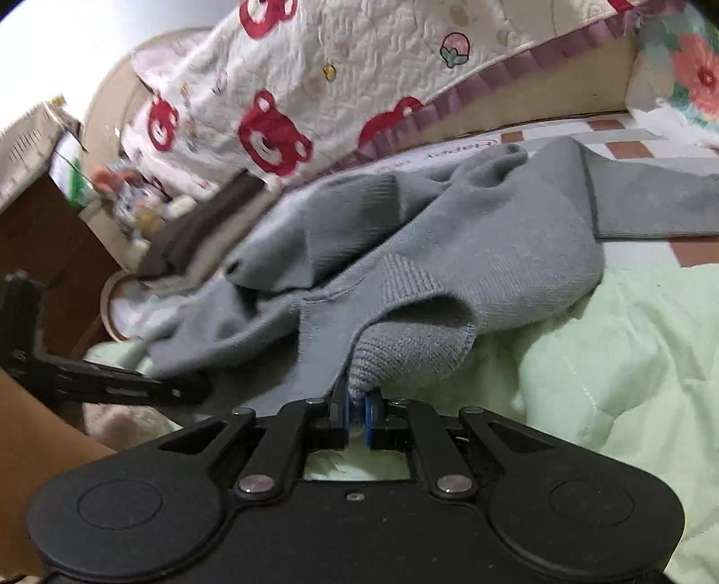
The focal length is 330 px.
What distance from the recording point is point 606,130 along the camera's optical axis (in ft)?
1.27

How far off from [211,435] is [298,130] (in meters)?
0.84

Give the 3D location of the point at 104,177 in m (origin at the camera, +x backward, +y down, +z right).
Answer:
(-0.870, -0.474, -0.902)

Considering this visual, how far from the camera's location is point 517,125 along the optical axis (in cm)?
54.3

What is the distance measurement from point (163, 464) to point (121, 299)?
984 mm

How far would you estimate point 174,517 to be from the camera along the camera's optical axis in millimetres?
43

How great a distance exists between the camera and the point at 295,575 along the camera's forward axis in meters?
0.04

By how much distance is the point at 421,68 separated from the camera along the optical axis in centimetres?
54.0

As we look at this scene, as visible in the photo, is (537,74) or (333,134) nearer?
(537,74)

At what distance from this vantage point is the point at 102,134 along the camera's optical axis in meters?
1.06

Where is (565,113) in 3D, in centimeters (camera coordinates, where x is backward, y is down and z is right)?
(-47.7, -39.1, 42.0)

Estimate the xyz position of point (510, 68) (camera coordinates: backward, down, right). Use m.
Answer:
(-0.459, -0.460, 0.297)

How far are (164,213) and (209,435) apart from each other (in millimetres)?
1136

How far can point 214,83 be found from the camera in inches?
28.39

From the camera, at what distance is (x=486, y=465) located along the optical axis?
6.7 centimetres

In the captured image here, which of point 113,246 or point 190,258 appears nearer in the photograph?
point 190,258

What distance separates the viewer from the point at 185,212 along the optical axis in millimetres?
762

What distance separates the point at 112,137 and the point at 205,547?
5.833ft

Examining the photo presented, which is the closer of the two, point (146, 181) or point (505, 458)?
point (505, 458)

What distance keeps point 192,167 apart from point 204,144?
128 mm

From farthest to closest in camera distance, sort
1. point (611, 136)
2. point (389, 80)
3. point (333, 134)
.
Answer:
point (333, 134) → point (389, 80) → point (611, 136)

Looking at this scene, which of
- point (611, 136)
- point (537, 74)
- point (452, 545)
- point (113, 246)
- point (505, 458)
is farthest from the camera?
point (113, 246)

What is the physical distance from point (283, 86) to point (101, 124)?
3.809 ft
